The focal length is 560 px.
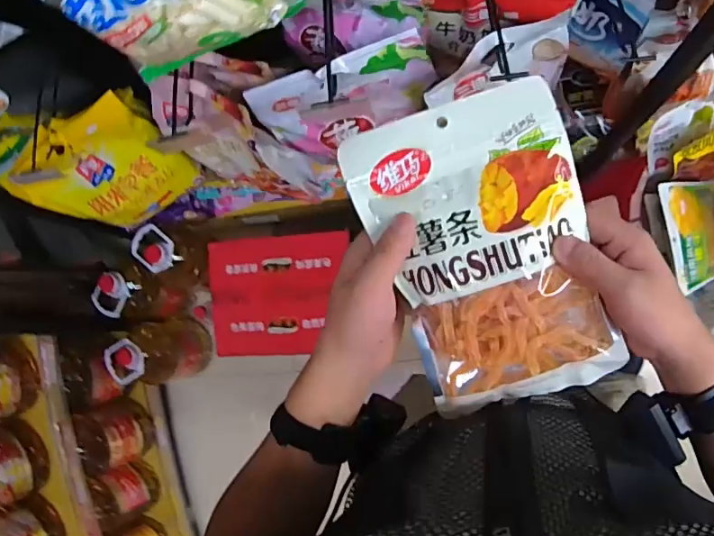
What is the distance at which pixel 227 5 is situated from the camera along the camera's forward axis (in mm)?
410

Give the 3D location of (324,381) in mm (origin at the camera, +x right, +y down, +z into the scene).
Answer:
(-26, 83, 405)

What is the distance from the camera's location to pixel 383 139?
381mm

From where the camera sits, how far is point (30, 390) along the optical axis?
3.225ft

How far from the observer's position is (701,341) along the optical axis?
0.338 meters

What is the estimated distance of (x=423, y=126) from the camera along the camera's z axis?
0.373 metres

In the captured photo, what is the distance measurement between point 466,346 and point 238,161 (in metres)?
0.566

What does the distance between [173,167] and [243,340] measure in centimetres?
45.3

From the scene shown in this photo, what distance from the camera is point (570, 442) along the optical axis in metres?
0.355

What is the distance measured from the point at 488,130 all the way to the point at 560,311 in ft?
0.468

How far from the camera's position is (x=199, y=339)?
4.684 ft

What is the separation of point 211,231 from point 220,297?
167 mm

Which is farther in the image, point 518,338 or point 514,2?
point 514,2

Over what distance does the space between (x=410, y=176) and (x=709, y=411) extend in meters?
0.283

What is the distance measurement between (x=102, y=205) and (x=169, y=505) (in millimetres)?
851

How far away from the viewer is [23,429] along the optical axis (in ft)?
3.109

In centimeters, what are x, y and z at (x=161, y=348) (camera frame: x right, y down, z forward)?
(-49.3, 21.2, 132.8)

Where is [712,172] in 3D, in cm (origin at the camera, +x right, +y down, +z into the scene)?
(60.6, -14.9, 80.1)

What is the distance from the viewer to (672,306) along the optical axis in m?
0.335
